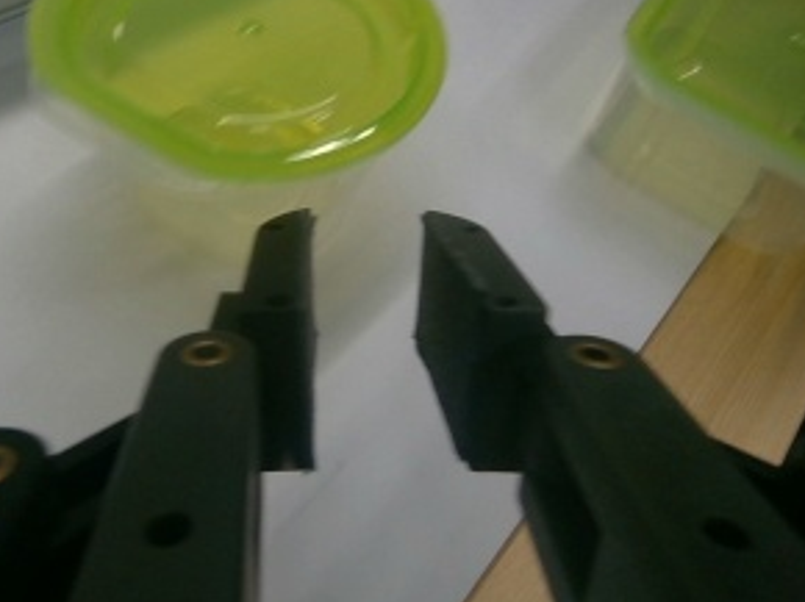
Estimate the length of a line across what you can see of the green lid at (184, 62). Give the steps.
Actual size ≈ 10.2 cm
Endpoints: (31, 62), (442, 62)
Apparent size = 442 - 31 = 411 px
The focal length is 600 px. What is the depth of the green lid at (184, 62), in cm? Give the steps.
Distance = focal length · actual size / apparent size = 600 · 10.2 / 411 = 14.9 cm
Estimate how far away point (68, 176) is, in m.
0.198
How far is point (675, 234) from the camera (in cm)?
23.3
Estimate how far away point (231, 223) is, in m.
0.199
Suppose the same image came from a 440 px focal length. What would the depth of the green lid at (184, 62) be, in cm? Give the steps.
Distance = focal length · actual size / apparent size = 440 · 10.2 / 411 = 10.9 cm
